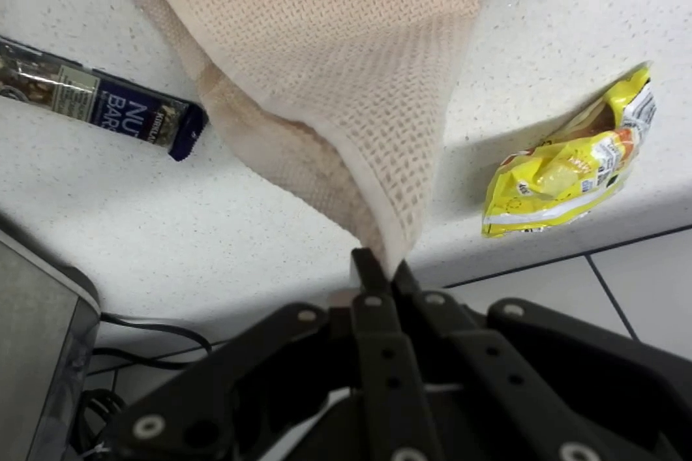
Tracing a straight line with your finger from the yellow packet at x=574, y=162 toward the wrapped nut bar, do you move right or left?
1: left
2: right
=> 1: left
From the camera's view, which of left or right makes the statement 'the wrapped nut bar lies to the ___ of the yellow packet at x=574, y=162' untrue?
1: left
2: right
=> 2: right
